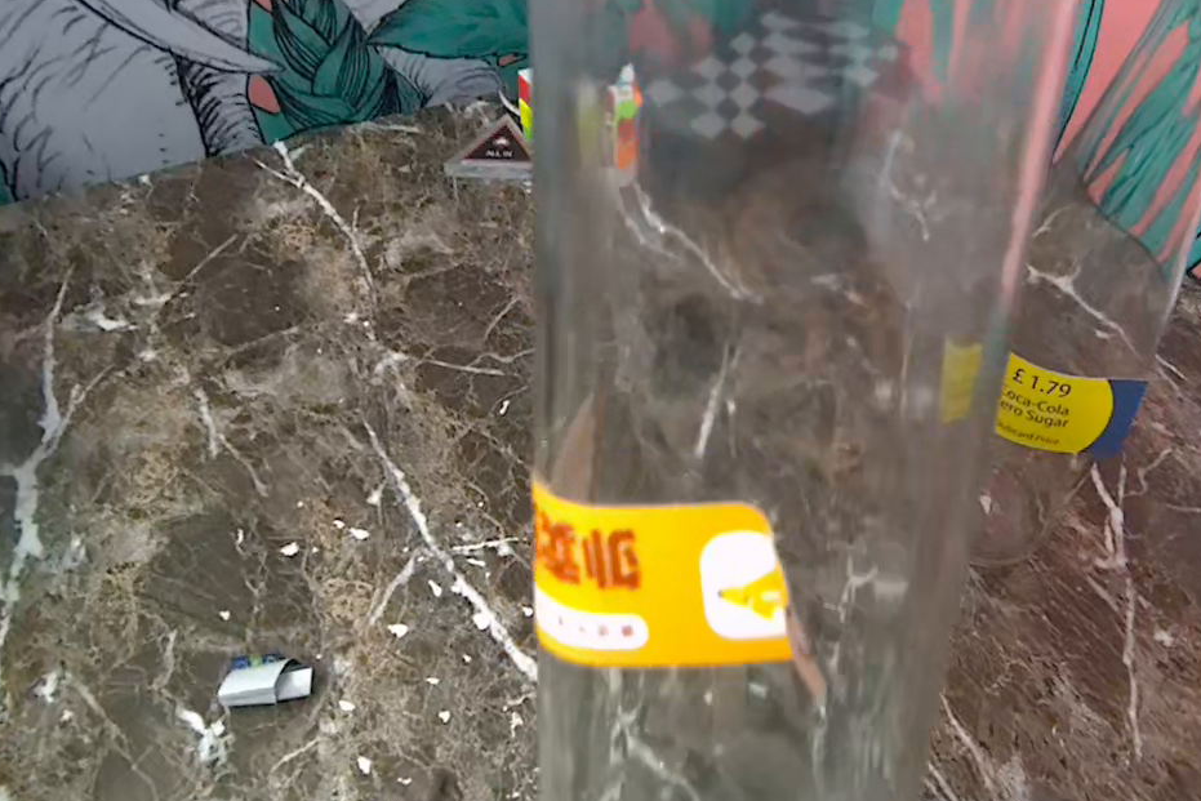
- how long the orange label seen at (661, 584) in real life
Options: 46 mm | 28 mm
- 28 mm
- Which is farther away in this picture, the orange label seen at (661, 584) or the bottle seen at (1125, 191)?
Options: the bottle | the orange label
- the bottle
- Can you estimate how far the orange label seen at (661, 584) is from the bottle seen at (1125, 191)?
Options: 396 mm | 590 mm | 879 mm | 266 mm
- 266 mm
